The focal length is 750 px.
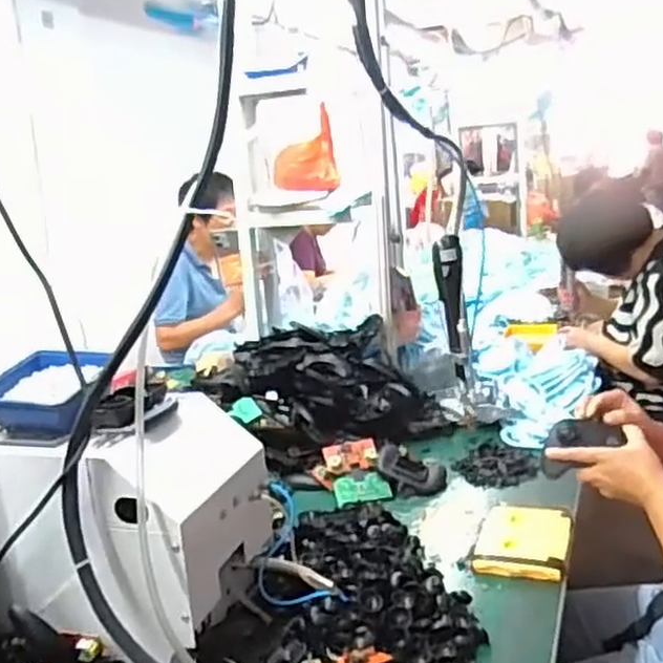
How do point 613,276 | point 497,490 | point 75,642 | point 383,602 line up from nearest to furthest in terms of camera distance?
point 75,642 < point 383,602 < point 497,490 < point 613,276

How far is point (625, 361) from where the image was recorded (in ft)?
6.358

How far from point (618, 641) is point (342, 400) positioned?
24.39 inches

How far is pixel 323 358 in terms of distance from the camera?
155.7 centimetres

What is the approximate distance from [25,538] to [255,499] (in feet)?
0.847

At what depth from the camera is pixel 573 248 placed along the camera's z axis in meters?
2.070

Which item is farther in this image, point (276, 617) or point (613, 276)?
point (613, 276)

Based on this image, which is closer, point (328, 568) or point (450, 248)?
point (328, 568)

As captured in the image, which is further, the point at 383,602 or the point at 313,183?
the point at 313,183

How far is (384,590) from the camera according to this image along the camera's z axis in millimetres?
889

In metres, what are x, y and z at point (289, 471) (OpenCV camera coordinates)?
(-0.077, 0.253, 1.358)

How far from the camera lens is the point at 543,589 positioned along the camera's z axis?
96.6 centimetres

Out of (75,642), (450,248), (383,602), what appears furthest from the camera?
(450,248)

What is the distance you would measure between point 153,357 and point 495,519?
1.562 meters

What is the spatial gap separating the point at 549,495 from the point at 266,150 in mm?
1035

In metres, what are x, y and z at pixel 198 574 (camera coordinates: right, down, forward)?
(-0.139, 0.254, 0.790)

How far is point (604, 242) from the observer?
2000 millimetres

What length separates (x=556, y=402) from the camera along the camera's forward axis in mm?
1594

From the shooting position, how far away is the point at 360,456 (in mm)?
1322

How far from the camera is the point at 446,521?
1.159 meters

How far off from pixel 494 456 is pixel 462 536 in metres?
0.294

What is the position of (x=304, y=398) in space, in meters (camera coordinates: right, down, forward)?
(-0.053, 0.131, 1.480)

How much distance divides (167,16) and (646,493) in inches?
88.54
